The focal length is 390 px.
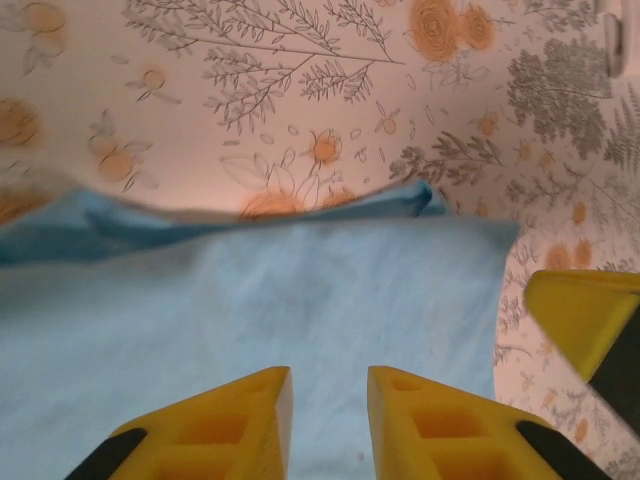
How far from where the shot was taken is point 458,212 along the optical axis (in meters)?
0.27

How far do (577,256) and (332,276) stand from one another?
25.9cm

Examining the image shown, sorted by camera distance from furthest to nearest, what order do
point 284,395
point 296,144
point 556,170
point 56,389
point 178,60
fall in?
point 556,170
point 296,144
point 178,60
point 56,389
point 284,395

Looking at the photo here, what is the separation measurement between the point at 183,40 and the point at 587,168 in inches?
13.67

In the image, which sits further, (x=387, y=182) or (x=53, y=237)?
(x=387, y=182)

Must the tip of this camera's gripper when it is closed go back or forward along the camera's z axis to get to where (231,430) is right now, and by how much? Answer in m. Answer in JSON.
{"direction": "back", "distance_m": 0.022}

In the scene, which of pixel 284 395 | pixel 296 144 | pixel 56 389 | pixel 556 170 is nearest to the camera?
pixel 284 395

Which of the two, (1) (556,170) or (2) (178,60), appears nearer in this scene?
(2) (178,60)

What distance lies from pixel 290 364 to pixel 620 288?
146mm

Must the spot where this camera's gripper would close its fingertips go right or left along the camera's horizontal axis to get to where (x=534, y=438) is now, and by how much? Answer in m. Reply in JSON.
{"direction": "right", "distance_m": 0.030}

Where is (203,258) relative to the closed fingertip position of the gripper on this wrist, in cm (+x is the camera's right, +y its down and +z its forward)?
(-5.3, -2.7, 7.3)

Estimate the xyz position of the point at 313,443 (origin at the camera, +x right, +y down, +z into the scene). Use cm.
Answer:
(-0.5, 11.1, 21.2)

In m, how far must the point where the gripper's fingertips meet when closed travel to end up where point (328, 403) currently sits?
0.13

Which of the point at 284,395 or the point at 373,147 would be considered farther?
the point at 373,147

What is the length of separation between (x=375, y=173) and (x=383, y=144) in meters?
0.02

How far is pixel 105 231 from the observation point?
0.521ft

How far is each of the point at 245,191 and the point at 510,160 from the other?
20.9 centimetres

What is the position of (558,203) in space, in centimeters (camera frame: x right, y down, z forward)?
(19.9, -3.1, 32.7)

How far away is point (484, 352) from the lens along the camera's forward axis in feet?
0.86

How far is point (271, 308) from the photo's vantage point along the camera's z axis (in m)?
0.20

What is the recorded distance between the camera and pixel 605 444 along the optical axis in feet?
1.25

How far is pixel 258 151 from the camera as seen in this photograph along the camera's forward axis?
0.20 metres

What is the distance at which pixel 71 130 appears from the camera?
0.16 meters

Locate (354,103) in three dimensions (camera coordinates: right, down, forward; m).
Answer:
(0.018, -0.078, 0.222)

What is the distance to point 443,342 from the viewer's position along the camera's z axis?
0.798 ft

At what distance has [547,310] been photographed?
15.0 cm

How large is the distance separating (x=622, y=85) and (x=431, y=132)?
0.26m
